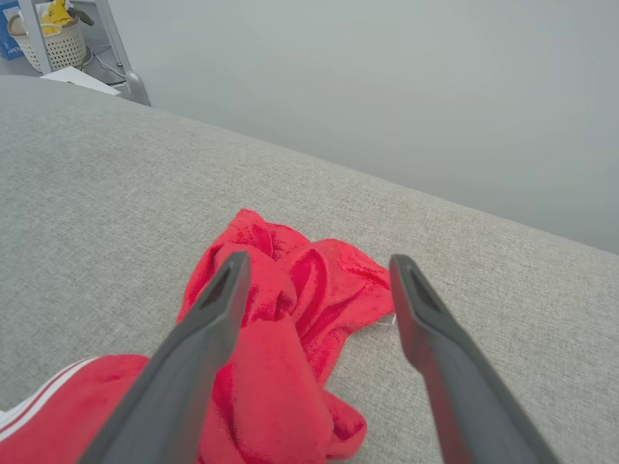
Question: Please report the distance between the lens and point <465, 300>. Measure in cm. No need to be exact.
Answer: 22 cm, roughly.

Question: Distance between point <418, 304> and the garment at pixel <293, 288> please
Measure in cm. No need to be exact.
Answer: roughly 9 cm

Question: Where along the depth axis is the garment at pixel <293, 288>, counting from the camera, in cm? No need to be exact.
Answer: 17 cm from the camera.

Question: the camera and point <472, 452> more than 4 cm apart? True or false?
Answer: True.

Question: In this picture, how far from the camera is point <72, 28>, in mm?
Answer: 1245 mm.

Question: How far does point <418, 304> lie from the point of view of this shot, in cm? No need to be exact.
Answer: The depth is 9 cm.

